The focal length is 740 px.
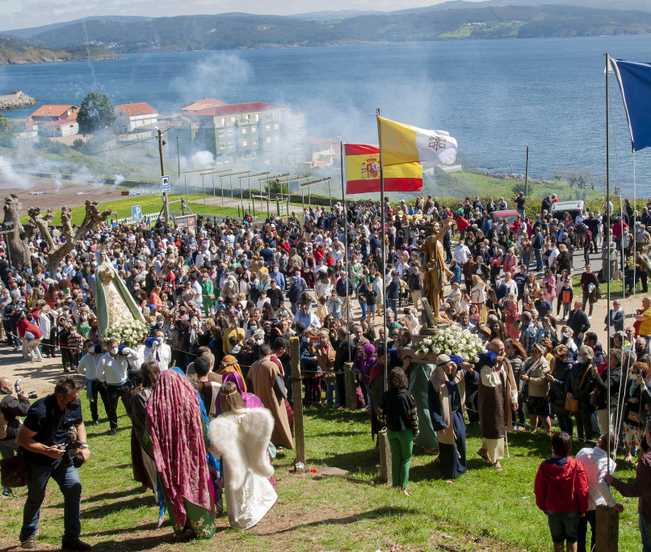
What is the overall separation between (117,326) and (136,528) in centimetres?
500

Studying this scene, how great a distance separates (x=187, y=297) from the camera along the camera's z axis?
18547mm

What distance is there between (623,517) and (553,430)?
2793 mm

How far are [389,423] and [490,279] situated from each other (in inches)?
505

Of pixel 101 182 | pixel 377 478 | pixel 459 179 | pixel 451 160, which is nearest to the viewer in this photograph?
pixel 377 478

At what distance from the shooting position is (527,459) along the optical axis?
9371 mm

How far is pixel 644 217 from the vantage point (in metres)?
23.1

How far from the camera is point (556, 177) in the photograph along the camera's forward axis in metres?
60.0

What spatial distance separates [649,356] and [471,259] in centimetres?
1098

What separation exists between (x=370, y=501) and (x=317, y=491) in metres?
0.71

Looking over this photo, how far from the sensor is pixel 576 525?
638 centimetres

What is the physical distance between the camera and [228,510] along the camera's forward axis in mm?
6995

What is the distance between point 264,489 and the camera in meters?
7.18

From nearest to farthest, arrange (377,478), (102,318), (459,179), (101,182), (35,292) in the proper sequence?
(377,478)
(102,318)
(35,292)
(459,179)
(101,182)

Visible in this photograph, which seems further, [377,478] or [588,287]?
[588,287]

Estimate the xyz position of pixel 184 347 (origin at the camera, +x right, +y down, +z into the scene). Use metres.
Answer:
(-2.77, 1.41, 14.59)

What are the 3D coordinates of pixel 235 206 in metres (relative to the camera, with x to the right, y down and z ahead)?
(-5.68, -4.38, 46.79)

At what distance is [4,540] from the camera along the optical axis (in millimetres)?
7133

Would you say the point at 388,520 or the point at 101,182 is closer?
the point at 388,520

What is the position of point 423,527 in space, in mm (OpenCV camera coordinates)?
(889, 2276, 6772)

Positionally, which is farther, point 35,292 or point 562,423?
point 35,292

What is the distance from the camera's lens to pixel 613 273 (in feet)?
64.9

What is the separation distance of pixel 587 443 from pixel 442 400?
6.12 ft
